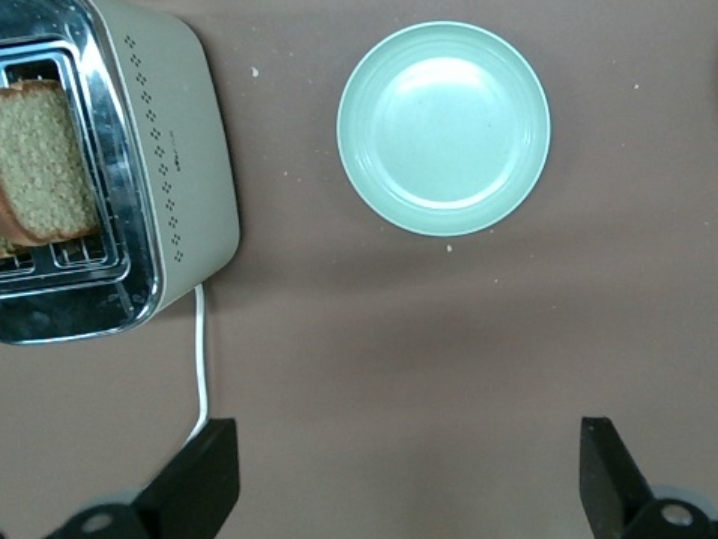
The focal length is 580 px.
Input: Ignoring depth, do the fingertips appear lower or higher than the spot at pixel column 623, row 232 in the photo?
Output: In the photo, the fingertips appear lower than the spot at pixel column 623, row 232.
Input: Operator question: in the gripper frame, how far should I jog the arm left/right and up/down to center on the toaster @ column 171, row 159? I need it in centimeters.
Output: Move 20.1 centimeters left and 7.6 centimeters up.
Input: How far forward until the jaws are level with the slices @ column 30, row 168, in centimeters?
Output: Close to 21.3 centimeters.
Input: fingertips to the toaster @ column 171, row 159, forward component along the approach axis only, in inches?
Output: Something like 11.2 inches.
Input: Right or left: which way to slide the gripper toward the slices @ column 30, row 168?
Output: The slices @ column 30, row 168? left.
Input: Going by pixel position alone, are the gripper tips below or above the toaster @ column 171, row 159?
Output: In the photo, the gripper tips are below the toaster @ column 171, row 159.
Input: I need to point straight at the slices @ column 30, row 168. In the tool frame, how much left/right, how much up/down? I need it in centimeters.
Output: You'd move 25.9 centimeters left and 7.1 centimeters up.
